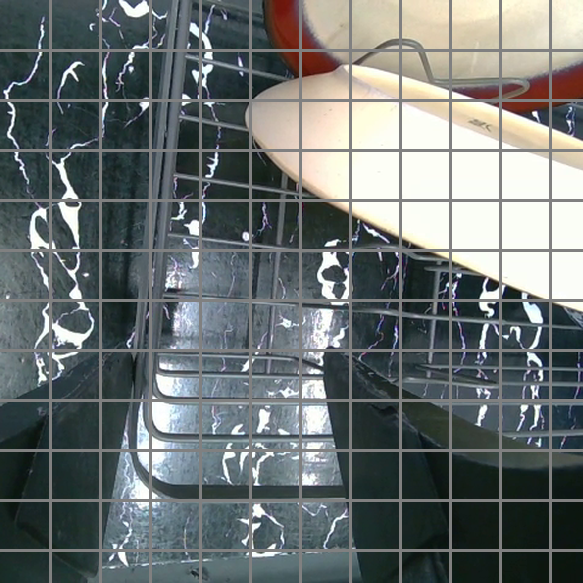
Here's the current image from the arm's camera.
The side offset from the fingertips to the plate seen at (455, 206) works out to 6.0 cm to the right.
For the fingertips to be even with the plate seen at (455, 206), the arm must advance 1.9 cm.
